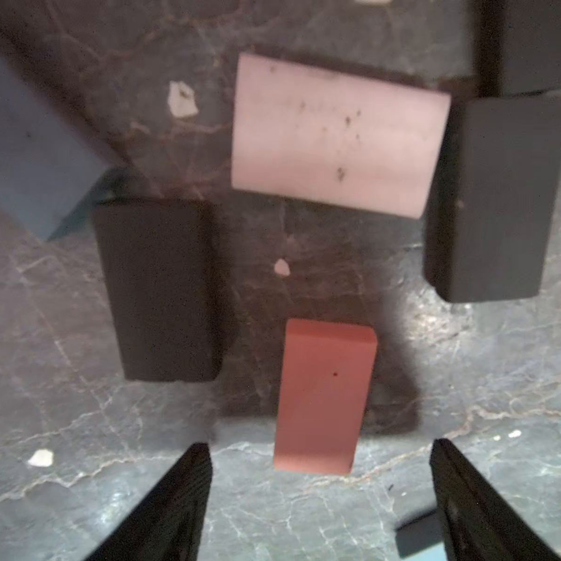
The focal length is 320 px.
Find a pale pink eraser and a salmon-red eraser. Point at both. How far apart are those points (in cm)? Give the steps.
Pale pink eraser: pixel (336, 136), depth ≈ 6.7 cm
Salmon-red eraser: pixel (324, 396), depth ≈ 8.8 cm
Gap across the image ≈ 5.9 cm
Depth gap = 8.8 - 6.7 = 2.1 cm
Total distance = sqrt(gap across the image^2 + depth gap^2) = sqrt(5.9^2 + 2.1^2) = 6.3 cm
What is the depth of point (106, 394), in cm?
9.7
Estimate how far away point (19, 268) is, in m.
0.084
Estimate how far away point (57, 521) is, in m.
0.113
